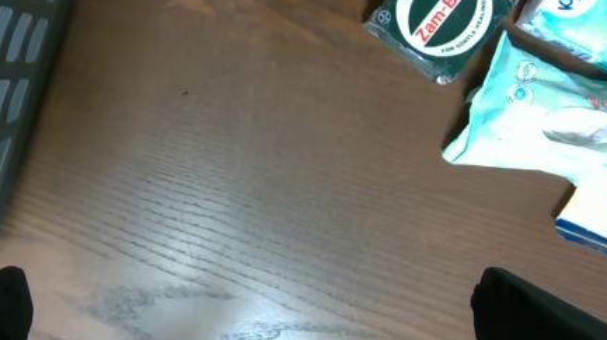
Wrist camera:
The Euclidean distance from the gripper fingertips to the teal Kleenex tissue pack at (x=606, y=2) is 28.1 centimeters.
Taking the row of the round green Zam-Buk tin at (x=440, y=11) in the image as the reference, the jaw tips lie below it.
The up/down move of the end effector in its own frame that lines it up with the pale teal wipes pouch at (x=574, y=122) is 3.4 centimeters down.
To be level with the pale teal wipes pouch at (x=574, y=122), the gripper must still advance 16.4 centimeters.
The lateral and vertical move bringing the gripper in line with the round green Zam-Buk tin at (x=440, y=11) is 11.4 centimeters right and 2.0 centimeters up.
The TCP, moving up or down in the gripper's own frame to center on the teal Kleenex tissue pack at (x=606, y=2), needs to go 2.8 centimeters up.
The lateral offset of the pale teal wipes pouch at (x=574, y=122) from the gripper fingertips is 18.6 centimeters right.
